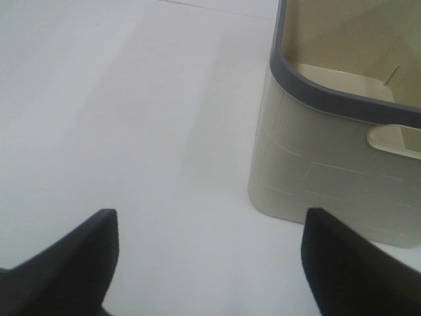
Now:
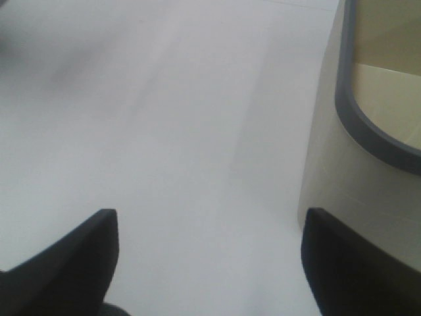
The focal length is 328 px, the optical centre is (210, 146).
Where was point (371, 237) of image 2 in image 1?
[309, 191]
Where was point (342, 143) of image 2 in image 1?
[277, 99]
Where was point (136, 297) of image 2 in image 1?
hidden
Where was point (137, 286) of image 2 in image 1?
hidden
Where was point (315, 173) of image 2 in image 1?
[260, 139]
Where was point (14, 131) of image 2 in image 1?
out of view
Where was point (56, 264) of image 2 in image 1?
on the gripper
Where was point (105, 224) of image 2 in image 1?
on the gripper
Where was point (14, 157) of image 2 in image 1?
out of view
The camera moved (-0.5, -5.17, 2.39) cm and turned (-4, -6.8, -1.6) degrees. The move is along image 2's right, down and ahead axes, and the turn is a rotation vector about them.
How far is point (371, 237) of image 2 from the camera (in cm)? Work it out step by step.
Same point in image 1: (309, 191)
Lens distortion: small
Corrected for the turn = (309, 191) rotated by (4, 6.8, 1.6) degrees = (351, 173)
Shift in y = 173 - 237 = -64 px
Pixels from centre = 173 - 146 = 27 px
Depth = (focal length * move down - pixels from centre * move ahead) / shift = (328 * (-5.17) - 27 * 2.39) / (-64) = (-1695.76 - 64.53) / (-64) = -1760.29 / (-64) = 27.5 cm
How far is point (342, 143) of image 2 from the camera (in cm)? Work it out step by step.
Same point in image 1: (277, 99)
Lens distortion: small
Corrected for the turn = (277, 99) rotated by (4, 6.8, 1.6) degrees = (322, 76)
Shift in y = 76 - 143 = -67 px
Pixels from centre = 76 - 146 = -70 px
Depth = (focal length * move down - pixels from centre * move ahead) / shift = (328 * (-5.17) - (-70) * 2.39) / (-67) = (-1695.76 - (-167.3)) / (-67) = -1528.46 / (-67) = 22.8 cm
